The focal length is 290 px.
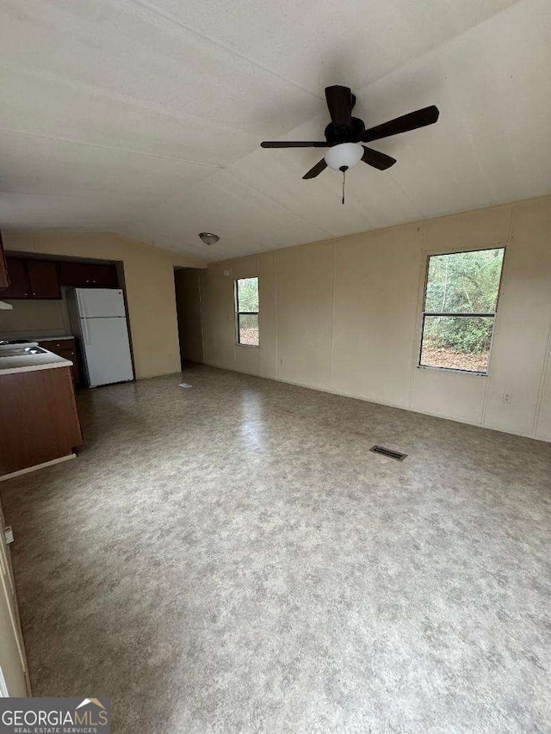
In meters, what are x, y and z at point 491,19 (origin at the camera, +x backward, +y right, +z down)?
(-1.40, 1.02, -1.65)

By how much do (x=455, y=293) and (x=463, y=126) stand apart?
1.87 metres

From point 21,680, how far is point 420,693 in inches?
55.3

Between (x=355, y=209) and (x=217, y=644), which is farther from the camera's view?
(x=355, y=209)

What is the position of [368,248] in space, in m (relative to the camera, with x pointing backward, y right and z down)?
(-4.16, 1.32, -1.68)

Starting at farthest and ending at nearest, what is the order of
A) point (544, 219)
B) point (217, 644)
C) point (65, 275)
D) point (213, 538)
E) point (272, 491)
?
point (65, 275), point (544, 219), point (272, 491), point (213, 538), point (217, 644)

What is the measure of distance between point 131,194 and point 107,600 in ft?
12.2

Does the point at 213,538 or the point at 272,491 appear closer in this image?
the point at 213,538

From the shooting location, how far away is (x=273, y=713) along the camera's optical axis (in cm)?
107

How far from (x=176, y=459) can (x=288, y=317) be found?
330 cm

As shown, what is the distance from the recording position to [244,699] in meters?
1.12

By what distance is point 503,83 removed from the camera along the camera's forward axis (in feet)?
5.61

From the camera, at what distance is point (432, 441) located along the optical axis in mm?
3197

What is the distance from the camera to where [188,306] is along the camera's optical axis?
24.7 feet

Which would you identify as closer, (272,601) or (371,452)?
(272,601)

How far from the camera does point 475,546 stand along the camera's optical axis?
182cm

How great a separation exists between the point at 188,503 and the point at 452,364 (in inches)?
133

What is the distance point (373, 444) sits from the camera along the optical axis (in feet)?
10.3

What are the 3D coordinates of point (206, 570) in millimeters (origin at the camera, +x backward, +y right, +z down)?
(-1680, -396, 1160)

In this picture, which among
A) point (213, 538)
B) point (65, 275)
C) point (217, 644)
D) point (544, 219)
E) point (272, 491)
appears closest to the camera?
point (217, 644)

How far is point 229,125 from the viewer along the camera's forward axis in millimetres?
2104

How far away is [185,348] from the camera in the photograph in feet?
26.2

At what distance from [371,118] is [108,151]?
1.97m
